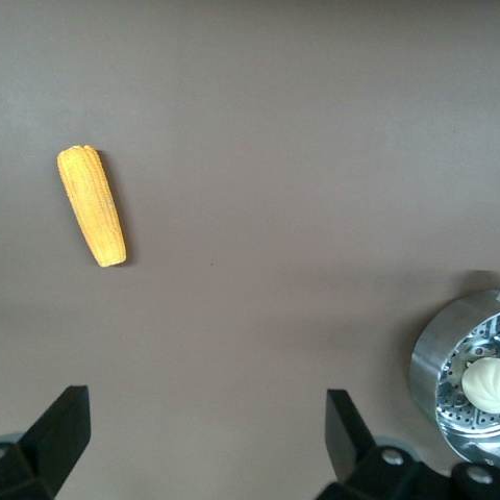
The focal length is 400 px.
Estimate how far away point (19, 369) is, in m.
0.571
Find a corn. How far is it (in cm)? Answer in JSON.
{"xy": [79, 164], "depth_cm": 48.8}
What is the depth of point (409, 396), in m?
0.600
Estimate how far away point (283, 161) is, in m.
0.534
